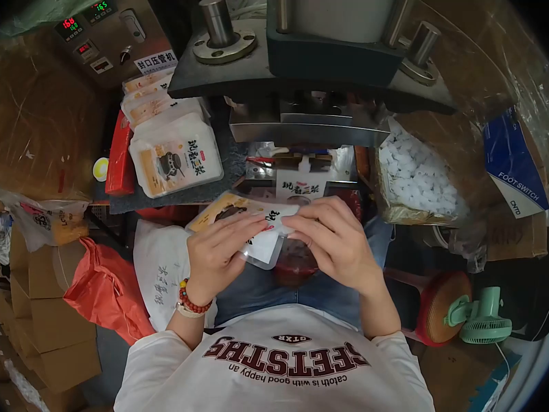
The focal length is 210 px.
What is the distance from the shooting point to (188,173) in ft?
1.289

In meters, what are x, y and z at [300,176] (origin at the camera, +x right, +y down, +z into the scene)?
(0.047, -0.053, 0.371)

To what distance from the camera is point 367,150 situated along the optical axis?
40.3 cm

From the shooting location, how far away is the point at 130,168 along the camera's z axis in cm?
38.0

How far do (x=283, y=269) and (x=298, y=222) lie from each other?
344 millimetres

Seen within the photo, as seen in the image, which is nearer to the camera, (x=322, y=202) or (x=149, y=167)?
(x=322, y=202)

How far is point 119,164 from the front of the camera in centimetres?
36.2

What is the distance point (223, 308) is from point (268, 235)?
0.302 meters

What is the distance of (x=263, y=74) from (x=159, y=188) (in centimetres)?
35.0

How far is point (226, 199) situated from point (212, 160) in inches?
3.90

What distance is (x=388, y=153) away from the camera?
370 millimetres

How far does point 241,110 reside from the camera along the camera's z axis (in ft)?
0.767

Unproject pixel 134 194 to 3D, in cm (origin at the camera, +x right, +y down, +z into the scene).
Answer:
(-30.8, -2.7, 39.5)

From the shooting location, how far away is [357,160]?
15.83 inches

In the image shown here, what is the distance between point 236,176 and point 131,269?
0.441 meters

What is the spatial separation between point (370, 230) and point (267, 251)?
1.348 ft

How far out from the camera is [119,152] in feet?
1.206

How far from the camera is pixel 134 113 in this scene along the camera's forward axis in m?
0.351

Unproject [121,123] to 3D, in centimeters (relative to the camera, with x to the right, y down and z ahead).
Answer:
(-36.2, -20.4, 38.1)
